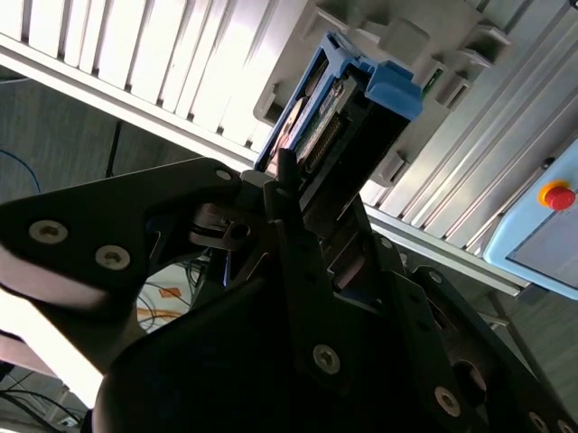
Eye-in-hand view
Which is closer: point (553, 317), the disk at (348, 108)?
the disk at (348, 108)

